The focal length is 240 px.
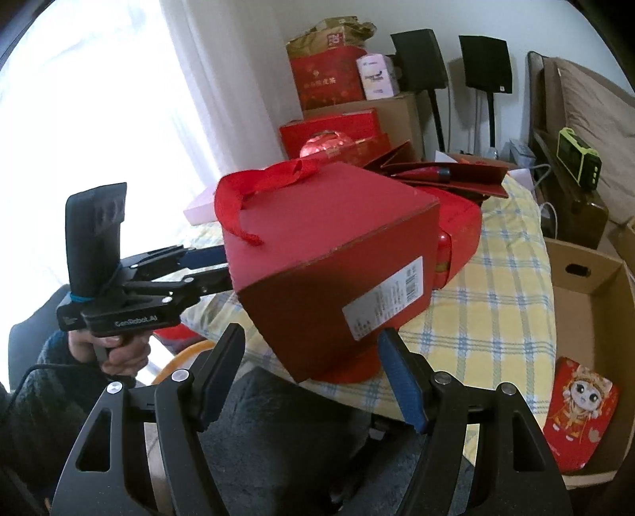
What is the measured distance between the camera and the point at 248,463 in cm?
15.7

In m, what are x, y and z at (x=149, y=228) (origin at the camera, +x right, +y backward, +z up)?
(-0.446, -0.562, 0.096)

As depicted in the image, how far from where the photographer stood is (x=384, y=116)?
0.645 m

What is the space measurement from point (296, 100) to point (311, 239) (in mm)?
830

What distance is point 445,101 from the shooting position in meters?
0.784

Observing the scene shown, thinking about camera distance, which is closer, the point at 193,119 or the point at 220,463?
the point at 220,463

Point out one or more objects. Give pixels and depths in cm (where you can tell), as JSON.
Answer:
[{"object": "open cardboard carton", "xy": [587, 278]}, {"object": "red cartoon packet", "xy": [576, 417]}, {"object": "label", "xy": [385, 302], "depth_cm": 14.6}]

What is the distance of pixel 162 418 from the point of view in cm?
5.0

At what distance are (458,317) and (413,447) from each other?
137mm

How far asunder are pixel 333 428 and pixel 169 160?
668 millimetres

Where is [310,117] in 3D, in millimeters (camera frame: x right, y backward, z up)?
(-2, -748, 510)

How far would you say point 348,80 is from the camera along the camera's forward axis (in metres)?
0.626

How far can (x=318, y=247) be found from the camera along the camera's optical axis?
0.112 metres

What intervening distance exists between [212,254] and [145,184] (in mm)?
487

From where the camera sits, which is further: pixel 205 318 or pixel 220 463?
pixel 205 318

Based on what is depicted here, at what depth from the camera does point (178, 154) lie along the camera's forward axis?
530 millimetres

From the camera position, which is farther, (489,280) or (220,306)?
(220,306)

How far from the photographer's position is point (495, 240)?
8.24 inches
